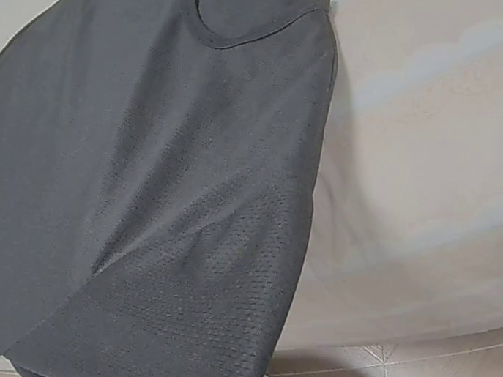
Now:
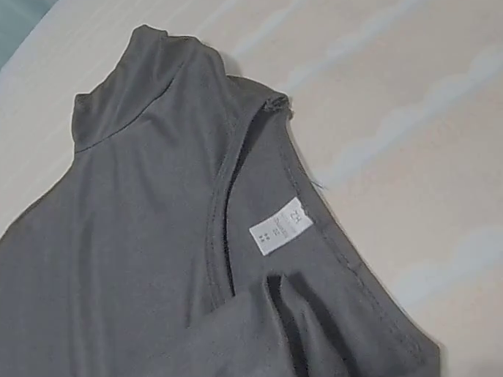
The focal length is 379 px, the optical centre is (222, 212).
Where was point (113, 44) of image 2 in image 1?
out of view
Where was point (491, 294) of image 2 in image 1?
out of view
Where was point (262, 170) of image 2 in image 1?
out of view
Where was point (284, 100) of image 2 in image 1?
out of view
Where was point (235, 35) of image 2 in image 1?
out of view
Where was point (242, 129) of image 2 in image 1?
out of view
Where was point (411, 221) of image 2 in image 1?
out of view
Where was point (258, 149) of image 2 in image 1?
out of view
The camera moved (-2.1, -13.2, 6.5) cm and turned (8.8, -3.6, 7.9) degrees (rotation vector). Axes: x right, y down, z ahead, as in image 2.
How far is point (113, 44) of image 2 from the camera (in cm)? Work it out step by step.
In image 1: out of view, so can't triangulate
Depth by eye: about 50.4 cm
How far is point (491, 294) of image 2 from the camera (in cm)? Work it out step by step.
In image 1: out of view, so can't triangulate
Depth by eye: about 12.5 cm
